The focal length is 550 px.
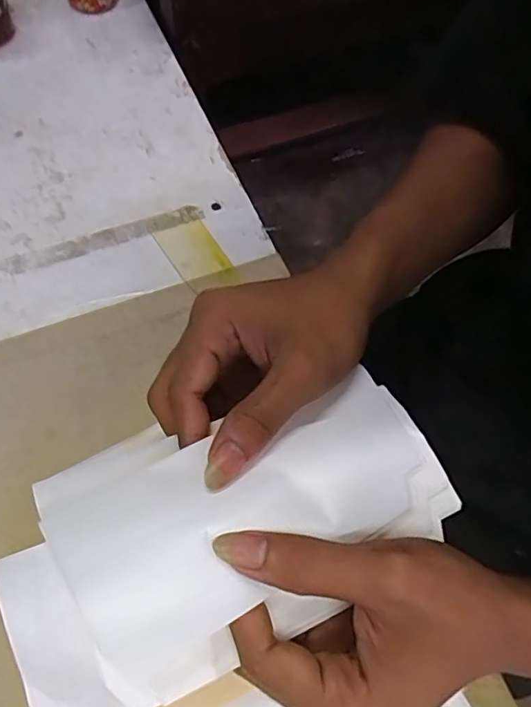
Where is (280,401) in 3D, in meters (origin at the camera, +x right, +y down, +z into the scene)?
(0.006, 0.022, 0.241)

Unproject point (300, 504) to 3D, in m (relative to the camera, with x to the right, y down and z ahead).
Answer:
(0.015, 0.066, 0.237)

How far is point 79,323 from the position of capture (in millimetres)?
401

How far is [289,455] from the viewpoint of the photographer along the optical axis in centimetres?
25.1

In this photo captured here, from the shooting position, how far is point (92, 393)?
37.5cm

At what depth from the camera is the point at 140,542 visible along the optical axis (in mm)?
207

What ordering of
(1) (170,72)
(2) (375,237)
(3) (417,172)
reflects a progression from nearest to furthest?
1. (2) (375,237)
2. (3) (417,172)
3. (1) (170,72)

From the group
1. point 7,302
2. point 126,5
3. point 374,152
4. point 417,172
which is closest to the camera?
point 417,172

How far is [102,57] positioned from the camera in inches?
22.07

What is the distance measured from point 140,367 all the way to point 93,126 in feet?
0.865

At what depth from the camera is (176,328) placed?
399 mm

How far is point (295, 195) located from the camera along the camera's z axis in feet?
4.724

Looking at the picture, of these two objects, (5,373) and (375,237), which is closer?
(375,237)

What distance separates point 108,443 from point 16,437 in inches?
2.43

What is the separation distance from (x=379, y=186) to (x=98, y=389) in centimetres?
126.7

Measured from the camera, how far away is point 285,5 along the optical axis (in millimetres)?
594

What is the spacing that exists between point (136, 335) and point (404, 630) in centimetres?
27.1

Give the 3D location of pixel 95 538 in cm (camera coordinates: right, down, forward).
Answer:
(-6.7, 7.3, 20.8)

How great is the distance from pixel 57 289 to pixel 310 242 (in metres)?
1.039

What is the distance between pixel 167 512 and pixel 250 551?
0.038m

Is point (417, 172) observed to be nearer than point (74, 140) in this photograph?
Yes

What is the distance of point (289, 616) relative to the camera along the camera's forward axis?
0.227 metres

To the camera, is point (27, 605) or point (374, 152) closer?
point (27, 605)
